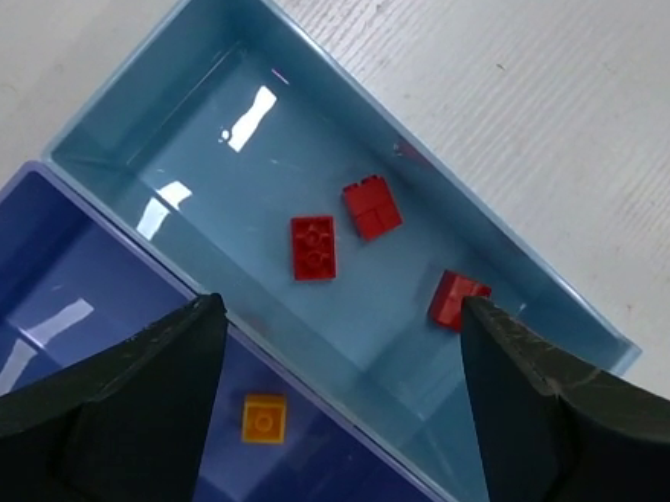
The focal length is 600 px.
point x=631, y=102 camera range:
24.3cm
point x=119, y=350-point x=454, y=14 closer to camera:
point x=119, y=350
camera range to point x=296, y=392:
24.2cm
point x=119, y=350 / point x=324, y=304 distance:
13.5cm
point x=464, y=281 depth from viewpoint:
22.7cm
